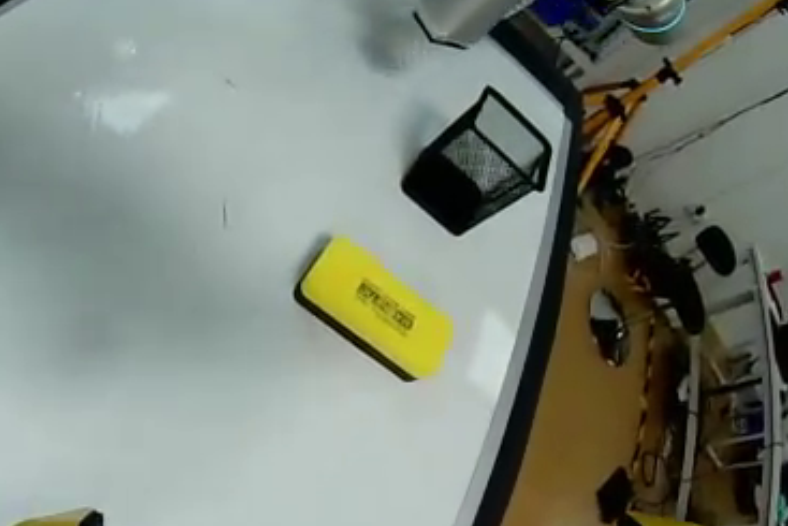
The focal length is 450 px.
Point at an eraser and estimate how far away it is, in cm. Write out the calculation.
Position in the image: (372, 305)
Edges: (311, 261), (444, 359)
Size in the image = sqrt((444 - 311)^2 + (359 - 261)^2) = 165 px
Physical size ≈ 11.3 cm
Depth = focal length * physical size / size in the image = 450 * 11.3 / 165 = 30.8 cm
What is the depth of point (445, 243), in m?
0.383
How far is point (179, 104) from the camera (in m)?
0.296
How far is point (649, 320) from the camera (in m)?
2.181
